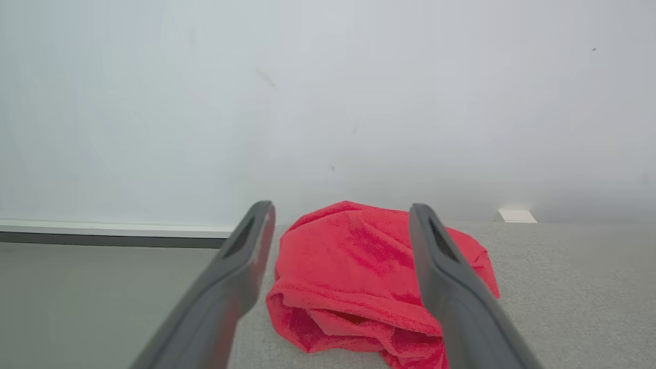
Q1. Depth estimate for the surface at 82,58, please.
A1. 52.7 centimetres

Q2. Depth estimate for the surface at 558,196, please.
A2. 62.3 centimetres

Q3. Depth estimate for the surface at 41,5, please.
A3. 47.8 centimetres

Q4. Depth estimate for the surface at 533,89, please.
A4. 51.5 centimetres

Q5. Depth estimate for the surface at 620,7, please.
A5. 43.7 centimetres

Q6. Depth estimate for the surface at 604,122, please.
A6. 53.3 centimetres

